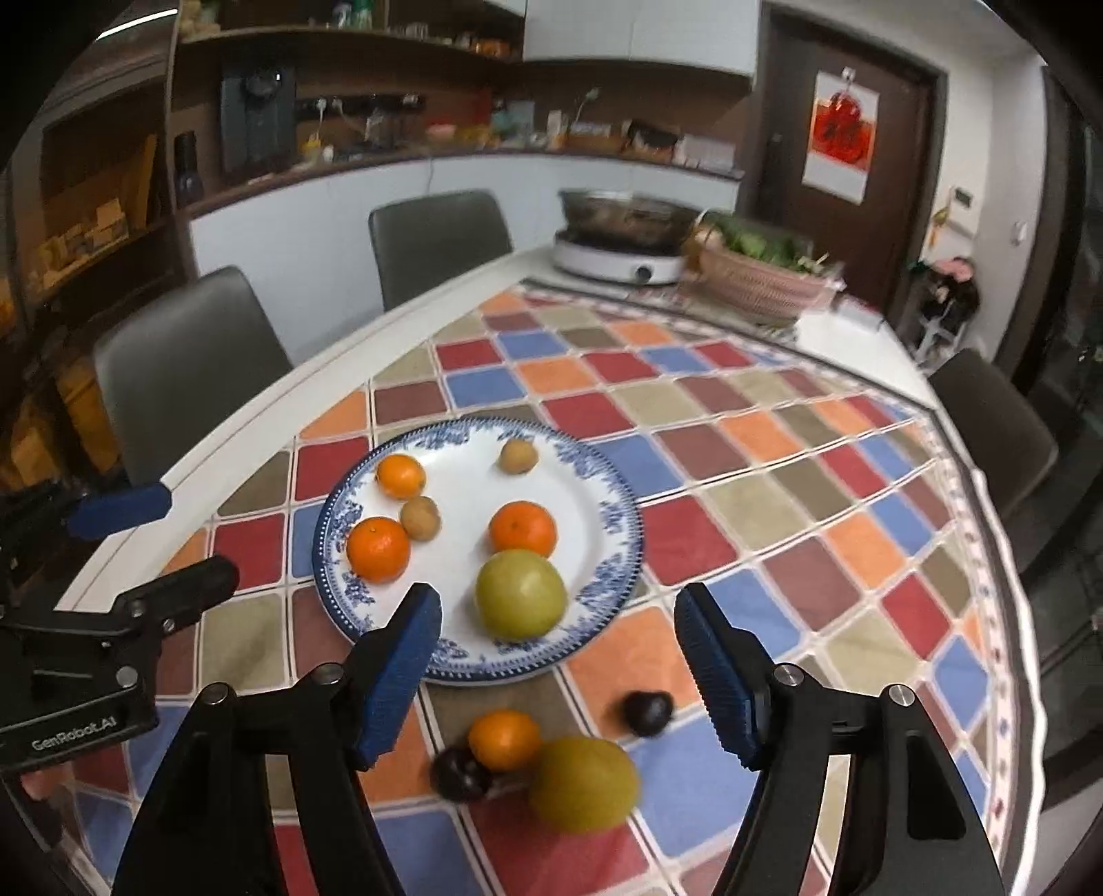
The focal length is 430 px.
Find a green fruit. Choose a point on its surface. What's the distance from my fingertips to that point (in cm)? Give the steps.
Where the fingertips would meet: pixel (561, 592), depth ~ 12.9 cm
Green fruit: pixel (518, 589), depth ~ 19.9 cm
Forward = object depth - fingertip depth = 19.9 - 12.9 = 7.0 cm
Right of the fingertips ~ -2.0 cm
Down from the fingertips ~ 1.8 cm
Straight-line distance = sqrt(forward**2 + right**2 + down**2) = sqrt(7.0**2 + (-2.0)**2 + 1.8**2) = 7.5 cm
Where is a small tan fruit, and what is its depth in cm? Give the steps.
Pixel: (419, 517)
Opposite edges: (410, 499), (430, 539)
Span in pixels = sqrt((430 - 410)**2 + (539 - 499)**2) = 45 px
Real span ~ 2.8 cm
Distance = focal length * real span / span in pixels = 430 * 2.8 / 45 = 26.8 cm
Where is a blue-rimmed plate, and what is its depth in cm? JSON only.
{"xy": [599, 552], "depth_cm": 26.1}
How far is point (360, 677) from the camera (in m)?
0.07
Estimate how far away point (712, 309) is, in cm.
63.0
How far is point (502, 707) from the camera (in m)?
0.19
